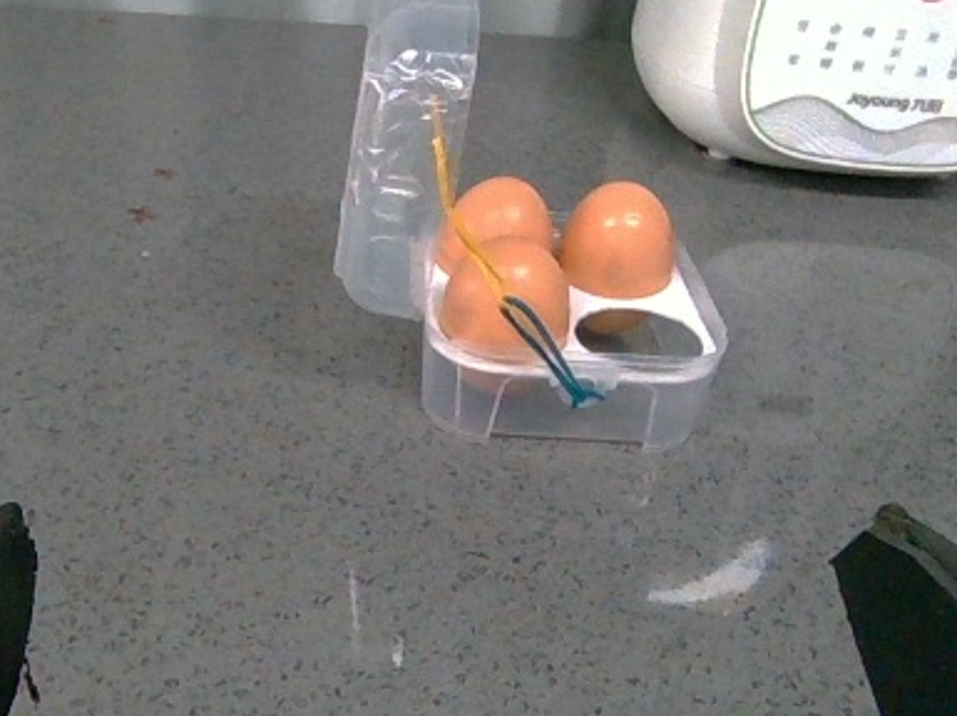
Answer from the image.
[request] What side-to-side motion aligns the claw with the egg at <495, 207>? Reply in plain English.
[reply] The left/right displacement of the egg at <495, 207> relative to the tool tip is 4.3 cm right.
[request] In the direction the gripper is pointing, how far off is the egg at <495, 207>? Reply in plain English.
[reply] In the gripper's forward direction, the gap from the tips to the egg at <495, 207> measures 24.5 cm.
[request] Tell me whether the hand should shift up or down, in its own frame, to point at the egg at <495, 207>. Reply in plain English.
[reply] In the gripper frame, the vertical direction toward the egg at <495, 207> is down.
